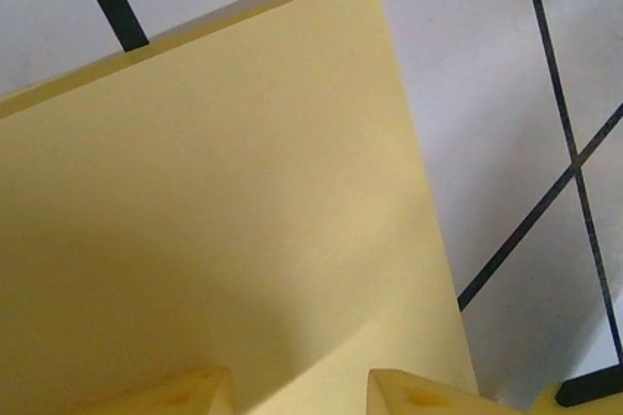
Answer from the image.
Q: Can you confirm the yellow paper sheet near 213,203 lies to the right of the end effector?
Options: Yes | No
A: No
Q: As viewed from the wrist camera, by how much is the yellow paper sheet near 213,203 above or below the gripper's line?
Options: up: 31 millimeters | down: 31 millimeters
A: up: 31 millimeters
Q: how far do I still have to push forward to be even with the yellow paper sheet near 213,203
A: 9 millimeters
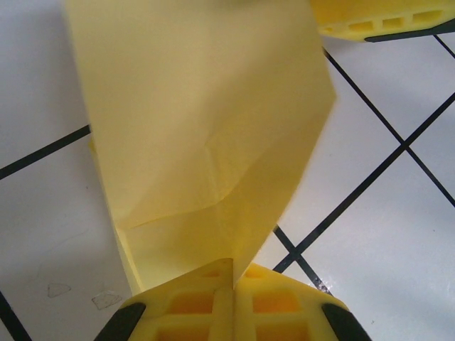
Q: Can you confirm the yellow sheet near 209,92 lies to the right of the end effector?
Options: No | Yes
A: No
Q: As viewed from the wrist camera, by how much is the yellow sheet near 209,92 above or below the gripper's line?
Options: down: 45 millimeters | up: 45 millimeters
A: up: 45 millimeters
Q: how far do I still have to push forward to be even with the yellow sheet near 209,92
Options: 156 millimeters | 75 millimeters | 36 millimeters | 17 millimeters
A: 75 millimeters
